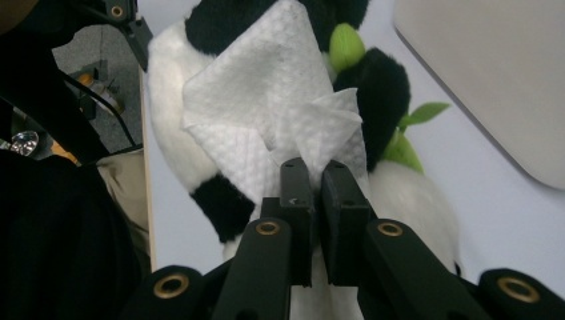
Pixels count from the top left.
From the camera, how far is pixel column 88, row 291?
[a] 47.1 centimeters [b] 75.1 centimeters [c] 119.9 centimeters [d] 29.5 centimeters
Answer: d
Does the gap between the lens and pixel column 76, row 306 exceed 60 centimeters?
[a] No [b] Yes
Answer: a
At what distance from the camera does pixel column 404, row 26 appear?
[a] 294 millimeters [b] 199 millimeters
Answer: a
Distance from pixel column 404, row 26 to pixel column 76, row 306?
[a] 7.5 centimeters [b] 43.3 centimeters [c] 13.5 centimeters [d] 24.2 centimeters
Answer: b
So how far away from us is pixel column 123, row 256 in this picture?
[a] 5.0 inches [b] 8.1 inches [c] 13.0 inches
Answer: c
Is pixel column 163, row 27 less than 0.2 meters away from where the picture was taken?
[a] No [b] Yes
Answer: a
